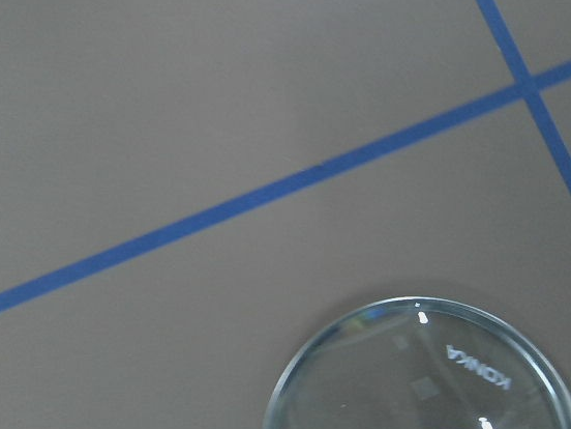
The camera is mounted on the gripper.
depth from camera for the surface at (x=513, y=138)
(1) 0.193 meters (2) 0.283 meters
2
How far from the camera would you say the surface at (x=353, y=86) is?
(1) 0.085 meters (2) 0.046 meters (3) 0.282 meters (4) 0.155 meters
3
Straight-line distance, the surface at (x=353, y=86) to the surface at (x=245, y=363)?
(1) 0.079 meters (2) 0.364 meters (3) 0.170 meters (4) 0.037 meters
3
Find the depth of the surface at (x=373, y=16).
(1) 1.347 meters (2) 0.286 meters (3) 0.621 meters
2
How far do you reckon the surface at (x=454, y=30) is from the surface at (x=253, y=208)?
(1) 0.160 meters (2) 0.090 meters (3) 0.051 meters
1
